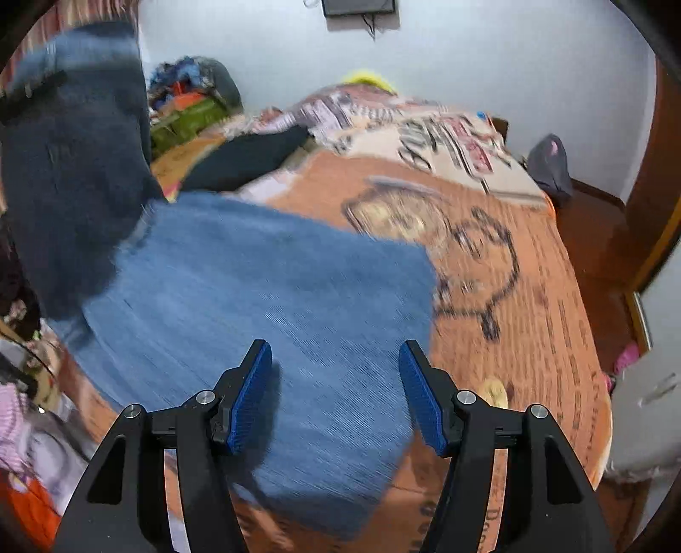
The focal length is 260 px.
Subtracting the depth of the bed near 532,298 from that of the spot at pixel 416,182 gives twelve centimetres.
A string stretched from the spot at pixel 230,319 to the bed near 532,298 would measure twenty-nine centimetres.
The camera's distance to the spot at pixel 312,141 is greater than its distance to the spot at pixel 554,273 by twenty-five centimetres.
